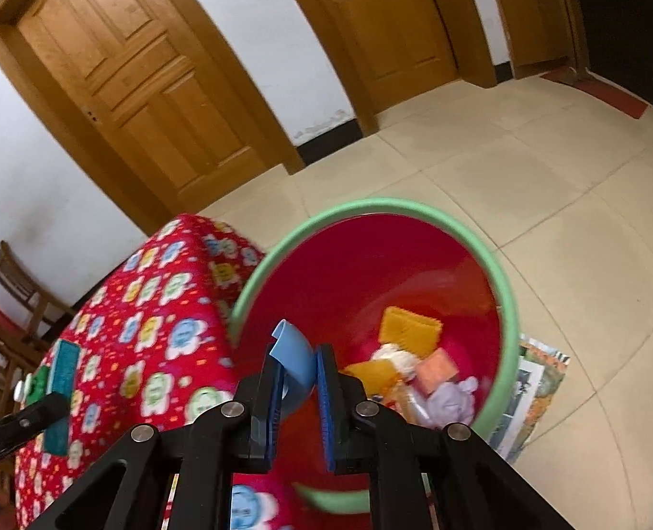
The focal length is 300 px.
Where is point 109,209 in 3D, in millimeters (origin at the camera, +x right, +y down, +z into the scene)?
(-1205, -326, 1312)

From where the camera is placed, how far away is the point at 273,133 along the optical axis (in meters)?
1.334

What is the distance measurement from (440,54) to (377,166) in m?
1.034

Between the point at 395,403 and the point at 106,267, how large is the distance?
1.946 meters

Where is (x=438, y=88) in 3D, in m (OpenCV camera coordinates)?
(0.739, -1.125, 1.553)

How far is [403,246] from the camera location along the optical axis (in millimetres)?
273

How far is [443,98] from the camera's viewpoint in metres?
1.448

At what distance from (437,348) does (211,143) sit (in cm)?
155.8

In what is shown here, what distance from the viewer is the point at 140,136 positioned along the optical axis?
4.251ft

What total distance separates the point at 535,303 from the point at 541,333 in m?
0.086

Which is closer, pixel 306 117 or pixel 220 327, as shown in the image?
pixel 220 327

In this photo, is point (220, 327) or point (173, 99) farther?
point (173, 99)

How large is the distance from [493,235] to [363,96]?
960 millimetres

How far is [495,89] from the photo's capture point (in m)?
1.332

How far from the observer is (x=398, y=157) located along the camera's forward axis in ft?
4.084

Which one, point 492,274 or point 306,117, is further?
point 306,117

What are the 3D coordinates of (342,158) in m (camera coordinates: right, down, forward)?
(0.086, -0.533, 1.417)

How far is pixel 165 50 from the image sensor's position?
3.384 ft

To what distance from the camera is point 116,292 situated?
1.098 feet

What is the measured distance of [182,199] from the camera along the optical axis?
1626 millimetres

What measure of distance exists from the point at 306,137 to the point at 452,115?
784 millimetres

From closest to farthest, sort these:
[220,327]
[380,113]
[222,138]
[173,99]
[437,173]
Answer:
[220,327] < [437,173] < [173,99] < [222,138] < [380,113]

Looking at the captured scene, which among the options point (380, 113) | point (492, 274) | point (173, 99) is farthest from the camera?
point (380, 113)
